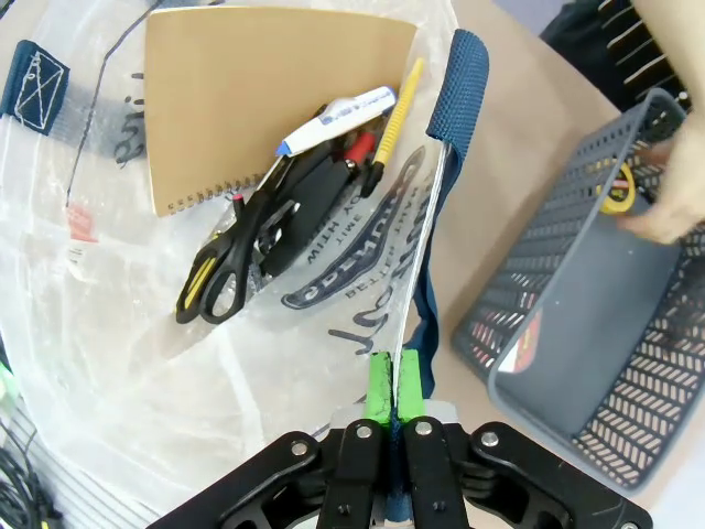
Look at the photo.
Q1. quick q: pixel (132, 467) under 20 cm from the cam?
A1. No

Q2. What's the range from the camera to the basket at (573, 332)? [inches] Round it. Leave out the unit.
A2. 15

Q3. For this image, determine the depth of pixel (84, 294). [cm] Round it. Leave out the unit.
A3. 34

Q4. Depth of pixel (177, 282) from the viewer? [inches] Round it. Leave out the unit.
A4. 14

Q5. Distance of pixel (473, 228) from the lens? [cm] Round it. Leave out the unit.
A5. 37

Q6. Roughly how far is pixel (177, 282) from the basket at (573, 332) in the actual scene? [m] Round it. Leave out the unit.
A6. 0.41

